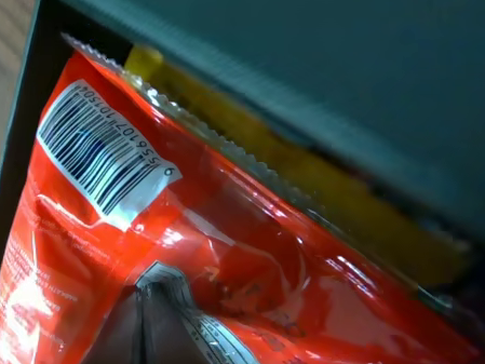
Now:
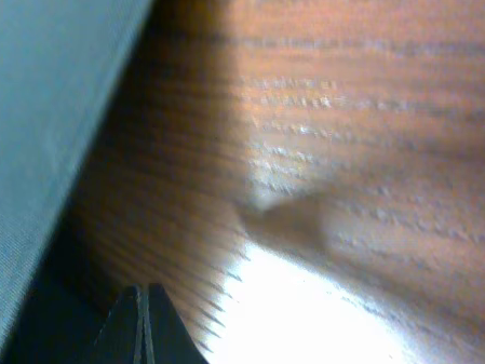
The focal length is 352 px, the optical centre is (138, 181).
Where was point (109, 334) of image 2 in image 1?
on the gripper
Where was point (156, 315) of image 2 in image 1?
on the gripper
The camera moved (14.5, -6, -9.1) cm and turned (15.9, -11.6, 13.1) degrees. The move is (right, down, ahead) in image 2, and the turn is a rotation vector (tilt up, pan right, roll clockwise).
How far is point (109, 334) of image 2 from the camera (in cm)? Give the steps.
In image 1: it moves with the camera, so can't triangulate
Depth by eye ≈ 6.6 cm
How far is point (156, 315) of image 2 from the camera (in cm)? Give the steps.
In image 1: it moves with the camera, so can't triangulate
Depth by eye ≈ 7.3 cm
